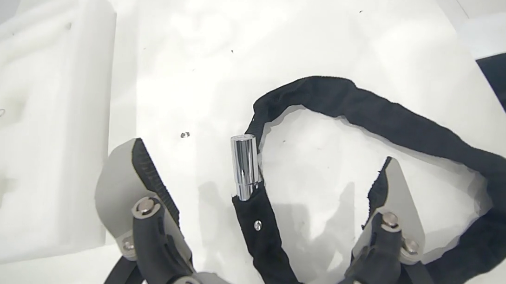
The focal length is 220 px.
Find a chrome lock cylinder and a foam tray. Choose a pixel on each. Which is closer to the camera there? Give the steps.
Chrome lock cylinder: pixel (243, 168), depth ≈ 16.4 cm
Foam tray: pixel (45, 83), depth ≈ 21.9 cm
Compare the depths: 16.4 < 21.9
Answer: chrome lock cylinder
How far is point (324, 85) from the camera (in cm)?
18.9
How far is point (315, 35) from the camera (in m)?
0.231
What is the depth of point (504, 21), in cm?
48.4
